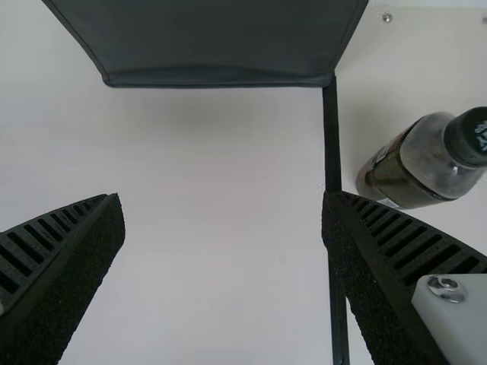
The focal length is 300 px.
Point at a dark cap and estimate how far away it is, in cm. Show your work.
Pixel: (468, 137)
Opposite edges: (465, 112), (465, 164)
Span in pixels = 164 - 112 = 52 px
Actual span ≈ 3.6 cm
Depth = focal length × actual span / span in pixels = 300 × 3.6 / 52 = 20.8 cm
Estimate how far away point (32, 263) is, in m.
0.07
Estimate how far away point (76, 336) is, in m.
0.32
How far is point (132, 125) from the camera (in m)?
0.38
